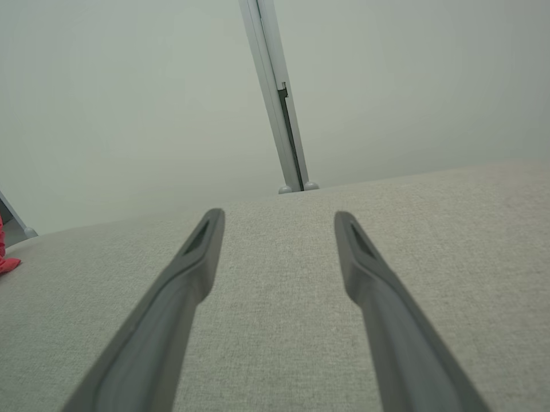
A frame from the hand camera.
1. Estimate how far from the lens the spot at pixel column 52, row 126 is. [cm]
It's roughly 77.7 cm from the lens.
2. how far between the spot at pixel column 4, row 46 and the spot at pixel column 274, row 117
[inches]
That's roughly 27.9 in.
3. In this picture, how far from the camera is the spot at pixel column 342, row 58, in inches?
Maybe 22.8 in.
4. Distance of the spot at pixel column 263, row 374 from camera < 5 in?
no
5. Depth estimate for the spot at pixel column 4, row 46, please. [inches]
26.7 in from the camera.
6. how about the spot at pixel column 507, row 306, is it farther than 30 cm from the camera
no
